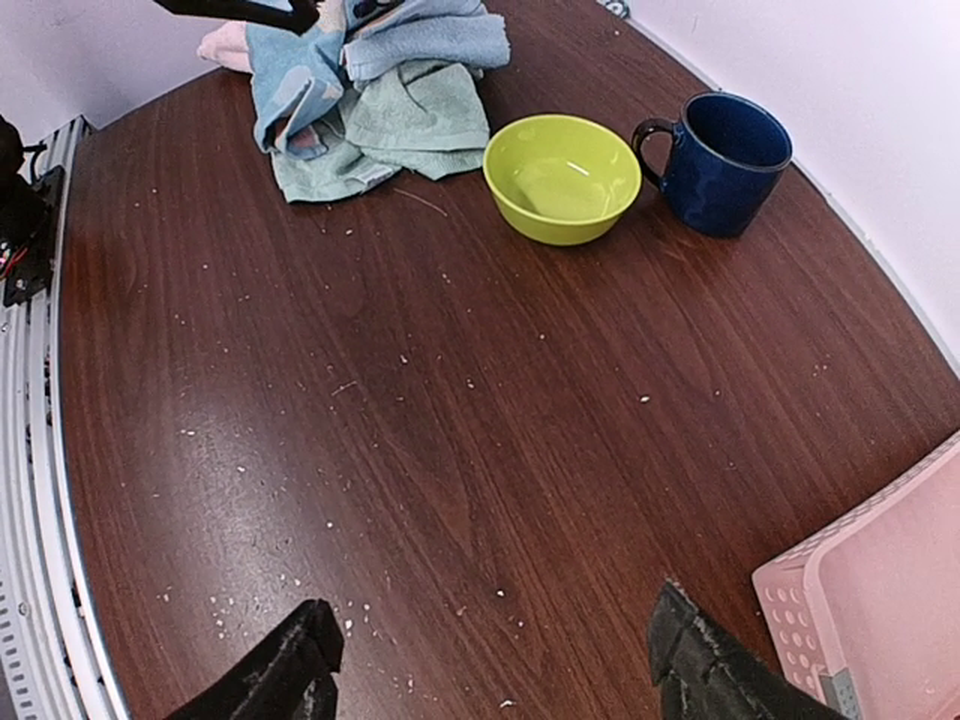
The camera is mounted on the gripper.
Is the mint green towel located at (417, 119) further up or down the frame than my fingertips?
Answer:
up
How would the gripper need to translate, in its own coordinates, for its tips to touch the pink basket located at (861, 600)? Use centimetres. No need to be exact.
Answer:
right by 25 / down by 16 / forward by 10
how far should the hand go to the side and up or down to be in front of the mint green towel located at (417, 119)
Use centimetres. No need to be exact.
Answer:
left by 6 / up by 11
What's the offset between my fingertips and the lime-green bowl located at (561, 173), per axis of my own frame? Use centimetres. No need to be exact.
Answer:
right by 6 / up by 7 / forward by 35
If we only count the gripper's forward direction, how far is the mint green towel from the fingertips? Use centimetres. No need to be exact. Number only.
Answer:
38
